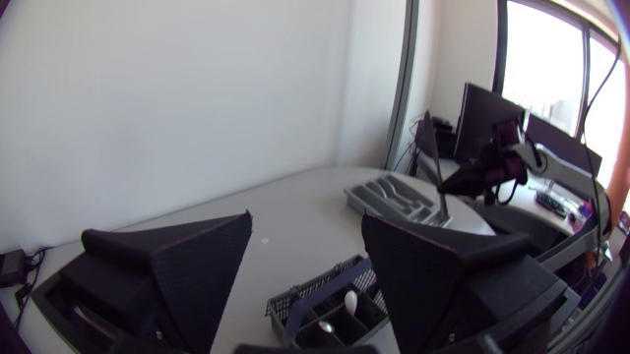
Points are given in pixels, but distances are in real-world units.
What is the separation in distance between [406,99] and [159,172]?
1060mm

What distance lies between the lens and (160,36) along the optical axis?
447 millimetres

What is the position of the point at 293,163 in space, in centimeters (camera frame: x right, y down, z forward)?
(-5.2, 1.5, 98.7)

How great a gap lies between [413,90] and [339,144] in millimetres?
982

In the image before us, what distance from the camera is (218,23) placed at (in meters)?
0.54

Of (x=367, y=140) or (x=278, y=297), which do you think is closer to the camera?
(x=278, y=297)

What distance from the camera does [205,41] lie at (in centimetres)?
54.5

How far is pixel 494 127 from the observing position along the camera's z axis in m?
0.32

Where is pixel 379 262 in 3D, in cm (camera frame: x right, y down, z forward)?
(3.1, 4.2, 8.2)

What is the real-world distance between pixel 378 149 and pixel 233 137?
3.478ft

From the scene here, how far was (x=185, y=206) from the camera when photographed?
0.69 meters

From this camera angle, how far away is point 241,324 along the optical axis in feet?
1.17

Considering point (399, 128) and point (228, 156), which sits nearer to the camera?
point (228, 156)

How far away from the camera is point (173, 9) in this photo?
0.43m

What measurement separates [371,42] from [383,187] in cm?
76.3

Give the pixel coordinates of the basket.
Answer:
[307, 294]

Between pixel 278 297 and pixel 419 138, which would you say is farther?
pixel 419 138

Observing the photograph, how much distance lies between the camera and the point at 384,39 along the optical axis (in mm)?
1117
